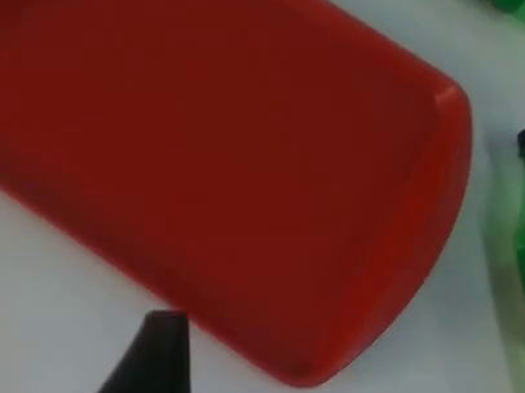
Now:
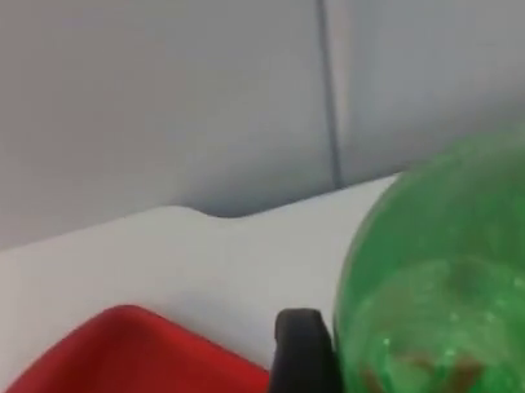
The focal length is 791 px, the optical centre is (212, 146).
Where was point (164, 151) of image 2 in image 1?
out of view
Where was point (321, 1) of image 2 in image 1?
out of view
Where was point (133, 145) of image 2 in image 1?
out of view
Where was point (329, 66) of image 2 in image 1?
out of view
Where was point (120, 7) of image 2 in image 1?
out of view
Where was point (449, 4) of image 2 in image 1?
out of view
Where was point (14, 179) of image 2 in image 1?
out of view
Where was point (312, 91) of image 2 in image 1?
out of view
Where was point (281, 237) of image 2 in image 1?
out of view
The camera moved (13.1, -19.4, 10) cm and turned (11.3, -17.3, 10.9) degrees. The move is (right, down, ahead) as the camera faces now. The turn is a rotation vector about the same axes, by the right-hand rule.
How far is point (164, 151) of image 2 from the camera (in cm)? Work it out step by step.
Match in image 1: out of view, so can't triangulate
Depth by eye: about 54.1 cm
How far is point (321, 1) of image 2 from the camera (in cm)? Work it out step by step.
Match in image 1: out of view, so can't triangulate
Depth by eye: about 46.6 cm
